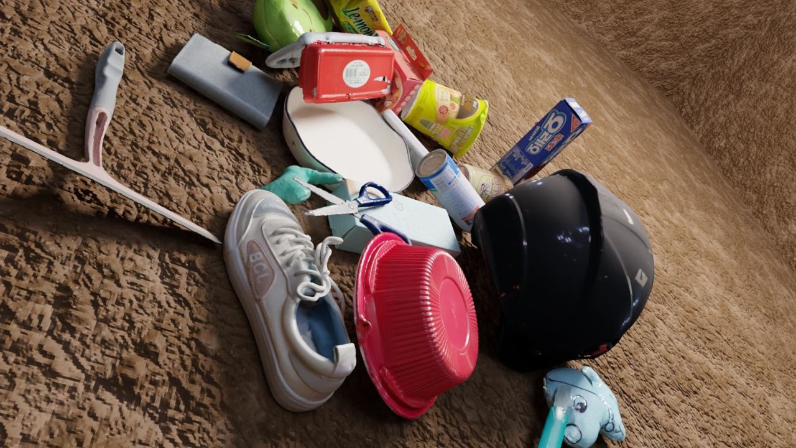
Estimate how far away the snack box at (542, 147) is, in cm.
98.3
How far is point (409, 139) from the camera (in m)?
0.88
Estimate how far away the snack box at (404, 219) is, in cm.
73.1
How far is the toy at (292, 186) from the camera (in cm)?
67.2
